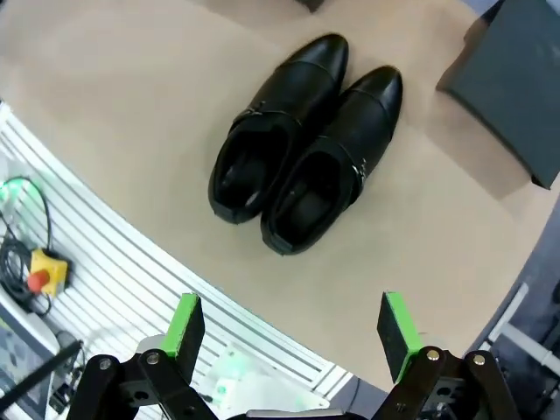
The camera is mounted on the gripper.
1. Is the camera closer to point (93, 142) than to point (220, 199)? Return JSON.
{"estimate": false}
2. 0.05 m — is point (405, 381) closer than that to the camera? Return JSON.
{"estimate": false}
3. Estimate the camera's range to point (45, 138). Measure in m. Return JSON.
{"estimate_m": 0.412}
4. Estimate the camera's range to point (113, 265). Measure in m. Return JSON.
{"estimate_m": 0.564}
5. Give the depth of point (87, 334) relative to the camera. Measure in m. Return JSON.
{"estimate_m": 0.580}
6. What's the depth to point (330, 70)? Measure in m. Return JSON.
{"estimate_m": 0.347}
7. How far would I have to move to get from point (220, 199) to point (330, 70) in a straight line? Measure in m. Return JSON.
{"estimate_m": 0.200}
